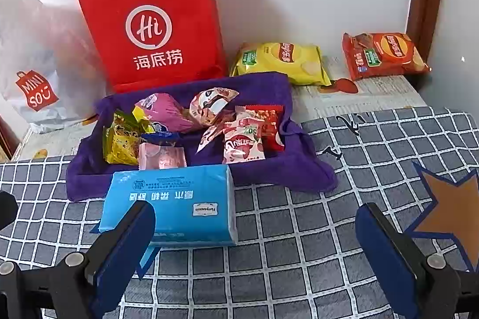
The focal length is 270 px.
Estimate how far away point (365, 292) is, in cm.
23.4
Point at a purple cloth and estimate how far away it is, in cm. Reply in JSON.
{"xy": [294, 168], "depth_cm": 33.6}
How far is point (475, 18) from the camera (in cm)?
37.3
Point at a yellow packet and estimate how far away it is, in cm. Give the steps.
Location: (297, 61)
Opposite edges: (237, 60), (322, 66)
Size in pixels = sqrt((322 - 237)^2 + (66 - 60)^2) = 85 px
Actual size: about 16.6 cm
Distance from the camera = focal length * actual size / size in pixels = 270 * 16.6 / 85 = 52.7 cm
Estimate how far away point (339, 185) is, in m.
0.339
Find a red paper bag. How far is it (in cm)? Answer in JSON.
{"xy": [151, 15], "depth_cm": 39.8}
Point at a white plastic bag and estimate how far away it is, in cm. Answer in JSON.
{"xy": [41, 53], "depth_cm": 35.5}
